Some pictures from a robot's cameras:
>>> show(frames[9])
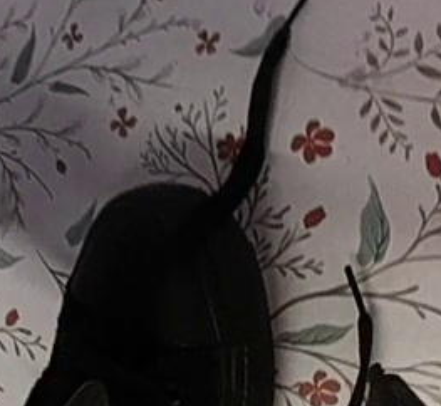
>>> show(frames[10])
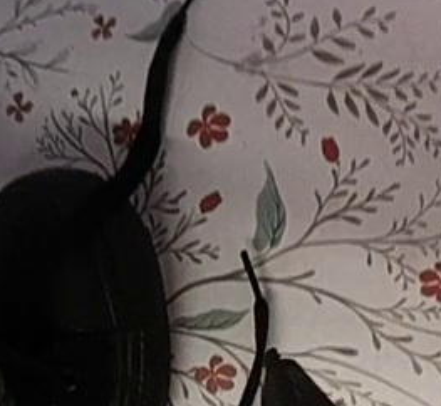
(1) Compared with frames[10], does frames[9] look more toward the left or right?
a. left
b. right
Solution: a
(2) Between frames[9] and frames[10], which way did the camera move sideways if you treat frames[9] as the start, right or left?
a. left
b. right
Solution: b
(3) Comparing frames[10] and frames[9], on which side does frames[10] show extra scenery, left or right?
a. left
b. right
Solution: b
